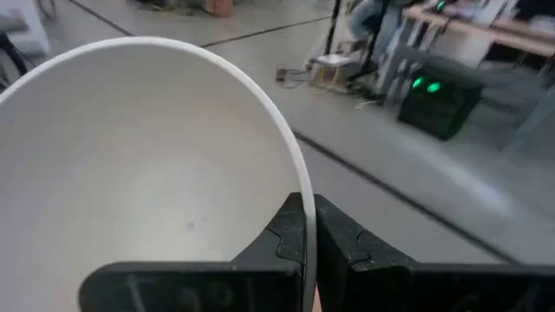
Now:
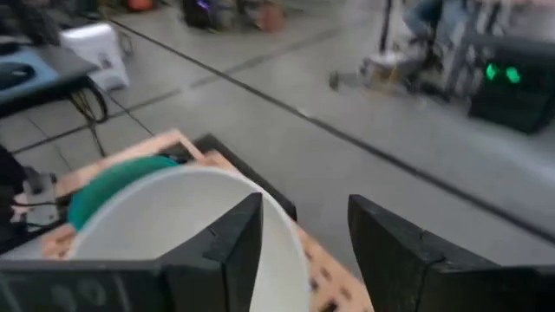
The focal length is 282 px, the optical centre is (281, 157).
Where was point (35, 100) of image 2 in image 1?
out of view
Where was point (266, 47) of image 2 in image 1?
[214, 32]
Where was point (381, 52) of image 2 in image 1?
[327, 53]
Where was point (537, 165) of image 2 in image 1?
[445, 166]
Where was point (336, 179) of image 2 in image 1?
hidden
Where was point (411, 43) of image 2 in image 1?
[353, 49]
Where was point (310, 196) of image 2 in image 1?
hidden
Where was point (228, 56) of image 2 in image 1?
[172, 36]
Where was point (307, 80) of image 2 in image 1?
[254, 71]
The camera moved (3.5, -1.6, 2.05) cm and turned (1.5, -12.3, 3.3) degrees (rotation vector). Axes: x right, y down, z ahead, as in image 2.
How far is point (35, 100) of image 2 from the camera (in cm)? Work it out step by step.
In image 1: out of view, so can't triangulate
Depth ≈ 87.6 cm
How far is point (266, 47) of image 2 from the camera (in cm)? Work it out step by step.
In image 1: (214, 32)
Lens distortion: small
Corrected for the turn = (214, 32) rotated by (-1.5, 12.3, -3.3) degrees = (270, 46)
Shift in x = 270 - 266 = 4 px, too small to triangulate
Depth ≈ 371.9 cm
